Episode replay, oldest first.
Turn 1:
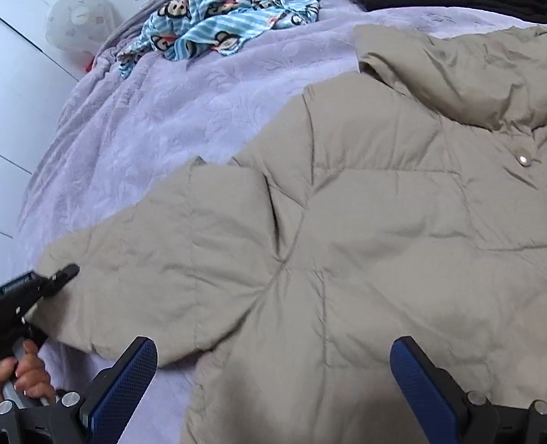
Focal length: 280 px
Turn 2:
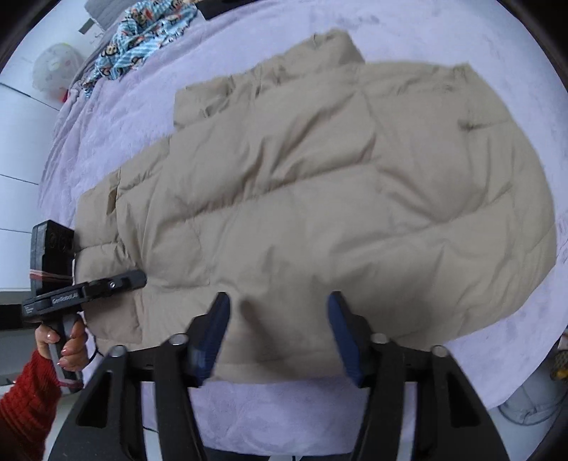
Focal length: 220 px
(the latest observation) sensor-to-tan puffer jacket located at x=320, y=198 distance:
14.1 cm.
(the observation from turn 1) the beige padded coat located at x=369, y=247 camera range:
15.6 cm.
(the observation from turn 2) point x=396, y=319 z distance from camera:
12.2 cm.
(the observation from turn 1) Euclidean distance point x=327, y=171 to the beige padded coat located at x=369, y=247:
5.8 cm.
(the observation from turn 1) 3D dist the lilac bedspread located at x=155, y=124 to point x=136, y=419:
37.2 cm.
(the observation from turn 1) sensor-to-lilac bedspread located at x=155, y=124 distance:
36.1 cm.
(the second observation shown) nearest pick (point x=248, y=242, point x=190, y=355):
Point x=190, y=355.
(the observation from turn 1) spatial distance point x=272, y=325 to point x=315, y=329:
2.5 cm.
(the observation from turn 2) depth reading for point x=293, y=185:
14.7 cm.
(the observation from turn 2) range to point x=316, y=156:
14.2 cm.
